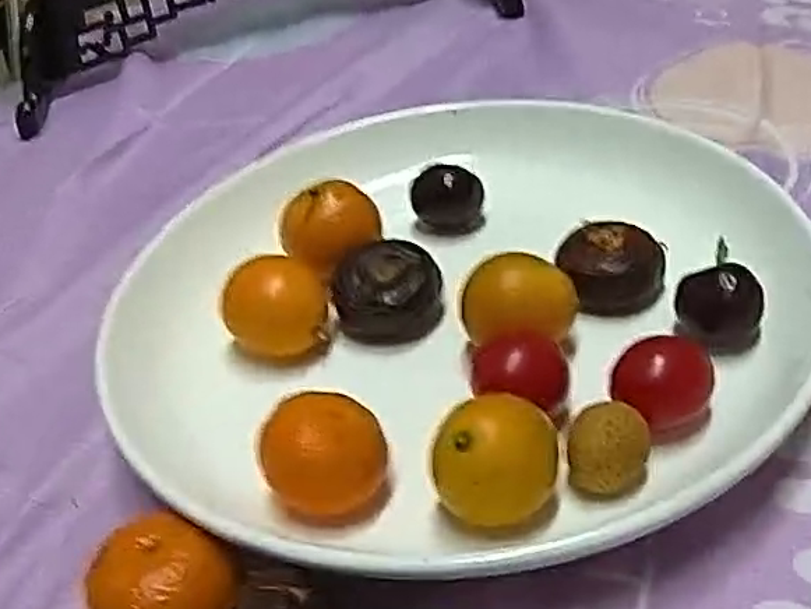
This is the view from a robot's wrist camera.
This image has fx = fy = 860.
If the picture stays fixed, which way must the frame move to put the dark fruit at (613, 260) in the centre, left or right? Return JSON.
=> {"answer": "right"}
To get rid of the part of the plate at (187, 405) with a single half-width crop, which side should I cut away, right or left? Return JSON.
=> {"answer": "left"}
